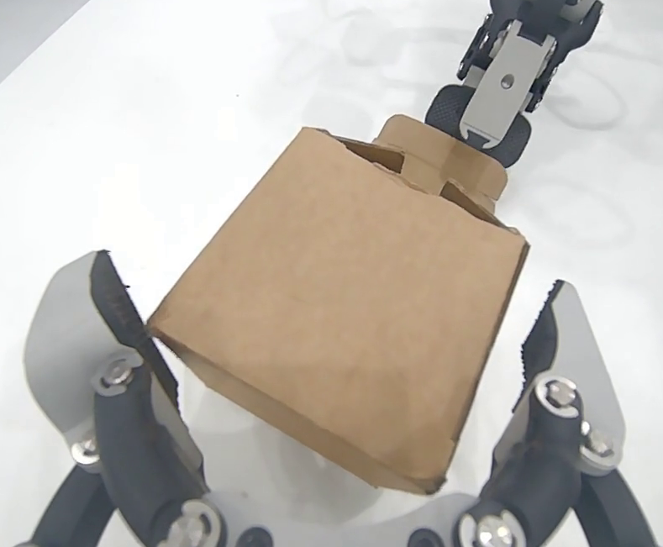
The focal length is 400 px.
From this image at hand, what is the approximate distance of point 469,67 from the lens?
21.7 centimetres

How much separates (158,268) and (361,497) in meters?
0.134

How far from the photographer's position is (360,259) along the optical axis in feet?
0.365

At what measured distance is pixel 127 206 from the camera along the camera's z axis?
20.5cm

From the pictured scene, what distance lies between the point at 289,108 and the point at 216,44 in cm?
7.5

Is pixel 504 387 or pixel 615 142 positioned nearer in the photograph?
pixel 504 387

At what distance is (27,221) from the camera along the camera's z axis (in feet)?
0.645

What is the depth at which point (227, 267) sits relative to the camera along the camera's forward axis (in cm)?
10.7

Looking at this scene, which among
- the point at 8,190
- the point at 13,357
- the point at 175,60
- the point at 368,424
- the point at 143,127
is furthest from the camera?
the point at 175,60

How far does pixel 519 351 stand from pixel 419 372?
4.55 inches

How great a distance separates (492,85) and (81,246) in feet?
0.691

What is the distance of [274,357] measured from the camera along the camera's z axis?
0.321 ft

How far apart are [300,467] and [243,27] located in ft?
0.911

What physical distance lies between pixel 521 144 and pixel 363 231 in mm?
143

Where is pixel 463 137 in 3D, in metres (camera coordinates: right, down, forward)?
(0.069, -0.071, 0.205)

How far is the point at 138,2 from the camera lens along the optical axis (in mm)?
276

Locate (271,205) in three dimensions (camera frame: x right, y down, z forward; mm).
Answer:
(-17, -20, 117)

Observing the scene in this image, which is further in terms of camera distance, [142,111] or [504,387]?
[142,111]

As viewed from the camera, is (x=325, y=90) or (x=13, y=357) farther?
(x=325, y=90)

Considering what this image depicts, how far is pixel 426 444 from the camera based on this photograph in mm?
95

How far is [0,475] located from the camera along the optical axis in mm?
148

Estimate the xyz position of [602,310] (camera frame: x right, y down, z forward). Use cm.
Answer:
(14.3, 2.0, 20.5)

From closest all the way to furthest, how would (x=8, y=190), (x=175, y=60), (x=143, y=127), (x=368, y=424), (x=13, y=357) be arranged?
(x=368, y=424), (x=13, y=357), (x=8, y=190), (x=143, y=127), (x=175, y=60)
